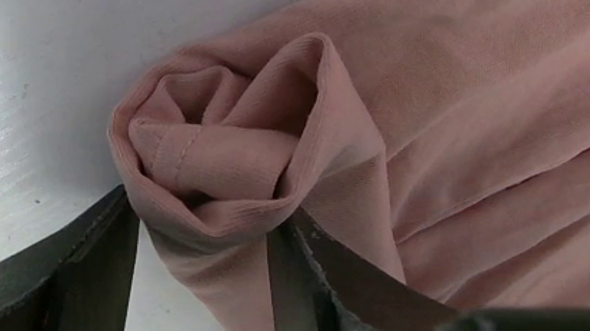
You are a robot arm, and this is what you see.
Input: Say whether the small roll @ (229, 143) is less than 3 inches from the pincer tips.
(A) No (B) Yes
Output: B
